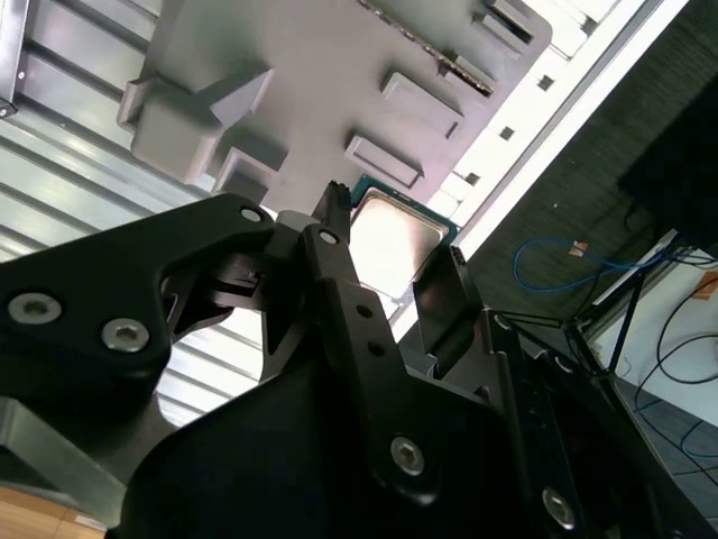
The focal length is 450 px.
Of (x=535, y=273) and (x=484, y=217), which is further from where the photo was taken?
(x=535, y=273)

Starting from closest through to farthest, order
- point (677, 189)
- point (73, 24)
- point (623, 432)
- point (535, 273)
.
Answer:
1. point (623, 432)
2. point (73, 24)
3. point (677, 189)
4. point (535, 273)

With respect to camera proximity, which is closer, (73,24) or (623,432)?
(623,432)

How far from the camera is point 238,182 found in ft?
1.042

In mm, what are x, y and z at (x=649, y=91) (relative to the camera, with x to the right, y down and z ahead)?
(711, -429, 1073)

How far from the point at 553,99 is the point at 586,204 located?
3.490 ft

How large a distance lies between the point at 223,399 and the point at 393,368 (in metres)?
0.434

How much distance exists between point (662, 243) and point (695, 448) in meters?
1.253

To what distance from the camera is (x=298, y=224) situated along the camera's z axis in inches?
4.90

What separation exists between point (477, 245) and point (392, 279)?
225mm

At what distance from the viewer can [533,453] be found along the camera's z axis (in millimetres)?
75

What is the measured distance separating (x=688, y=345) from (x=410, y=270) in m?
1.540

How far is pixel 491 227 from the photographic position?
353mm

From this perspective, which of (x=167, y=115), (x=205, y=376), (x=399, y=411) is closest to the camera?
(x=399, y=411)

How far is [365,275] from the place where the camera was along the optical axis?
0.506 ft

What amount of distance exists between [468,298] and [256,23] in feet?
0.793

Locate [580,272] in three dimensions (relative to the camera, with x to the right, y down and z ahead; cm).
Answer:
(68.1, 1.6, 135.2)

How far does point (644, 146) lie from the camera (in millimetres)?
1142

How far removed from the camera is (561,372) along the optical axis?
11.2 centimetres

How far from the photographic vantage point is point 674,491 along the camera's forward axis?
3.47 inches

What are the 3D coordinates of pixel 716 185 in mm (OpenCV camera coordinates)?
(865, -196, 1060)

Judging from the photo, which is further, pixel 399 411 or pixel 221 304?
pixel 221 304

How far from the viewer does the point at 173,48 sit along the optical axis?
288mm
